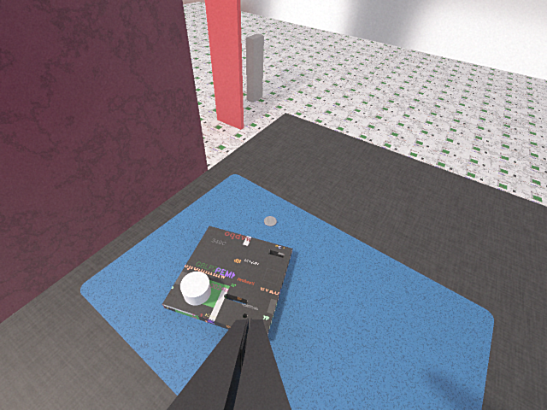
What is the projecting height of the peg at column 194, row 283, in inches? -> around 0.8in
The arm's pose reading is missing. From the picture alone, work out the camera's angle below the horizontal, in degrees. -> around 46 deg
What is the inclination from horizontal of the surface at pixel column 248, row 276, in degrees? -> around 0 deg
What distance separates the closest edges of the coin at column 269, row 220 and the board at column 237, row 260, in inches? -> around 1.5in
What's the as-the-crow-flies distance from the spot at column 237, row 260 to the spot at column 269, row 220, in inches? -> around 3.7in
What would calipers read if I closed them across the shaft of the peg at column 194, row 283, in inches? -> around 1.3in
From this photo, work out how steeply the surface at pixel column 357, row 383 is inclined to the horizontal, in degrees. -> around 0 deg
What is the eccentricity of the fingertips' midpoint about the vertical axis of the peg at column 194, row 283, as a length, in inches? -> around 5.2in
